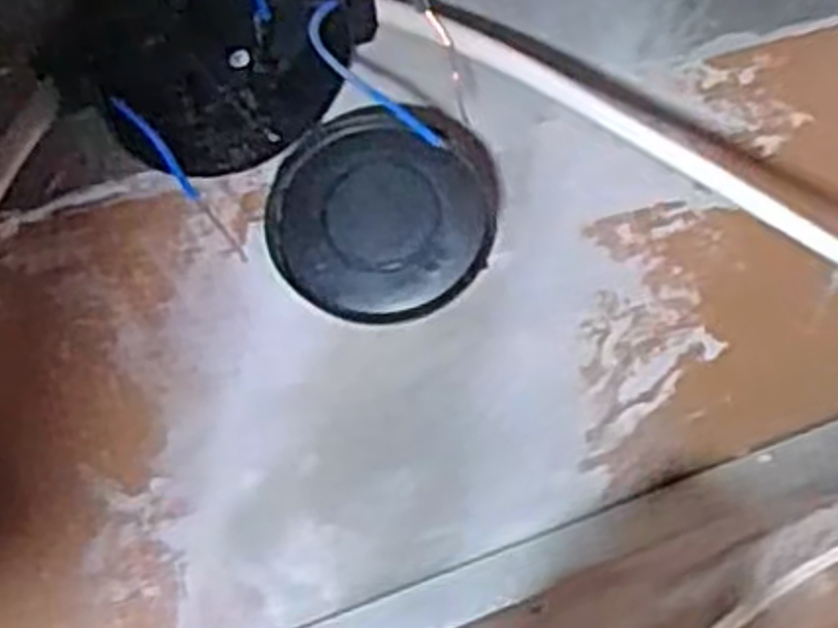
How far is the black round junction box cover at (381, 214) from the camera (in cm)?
46.1
